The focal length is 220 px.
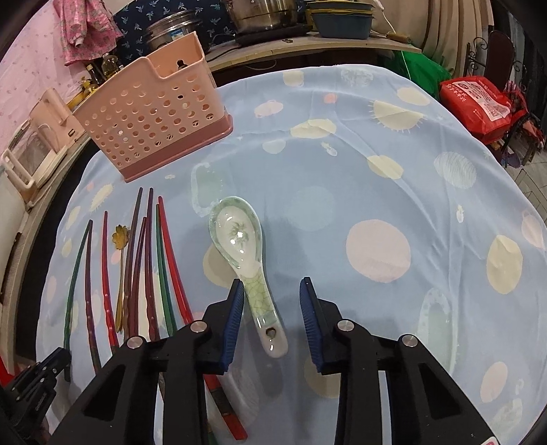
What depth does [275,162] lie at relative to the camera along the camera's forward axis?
202 millimetres

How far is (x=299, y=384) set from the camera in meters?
0.10

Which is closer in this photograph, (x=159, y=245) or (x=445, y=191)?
(x=445, y=191)

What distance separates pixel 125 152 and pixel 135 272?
0.17m

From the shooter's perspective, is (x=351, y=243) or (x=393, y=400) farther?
(x=351, y=243)

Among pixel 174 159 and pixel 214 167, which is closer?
pixel 214 167

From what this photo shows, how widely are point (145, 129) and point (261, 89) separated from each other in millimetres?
189

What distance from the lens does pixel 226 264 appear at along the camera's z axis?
157mm

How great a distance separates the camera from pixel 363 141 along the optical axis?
192 mm

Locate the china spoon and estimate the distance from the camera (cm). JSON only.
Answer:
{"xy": [241, 249], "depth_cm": 14.7}

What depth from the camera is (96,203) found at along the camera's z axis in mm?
271

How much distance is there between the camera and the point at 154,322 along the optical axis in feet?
0.46

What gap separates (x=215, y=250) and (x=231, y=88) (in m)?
0.29

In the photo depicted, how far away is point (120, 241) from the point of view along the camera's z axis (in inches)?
7.72

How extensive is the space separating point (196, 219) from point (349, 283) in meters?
0.14

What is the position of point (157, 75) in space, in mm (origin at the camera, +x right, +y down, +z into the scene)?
(-125, -162, 170)

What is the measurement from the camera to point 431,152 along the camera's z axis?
166 millimetres

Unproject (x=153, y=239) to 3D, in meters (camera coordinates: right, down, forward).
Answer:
(-0.119, 0.016, 0.189)
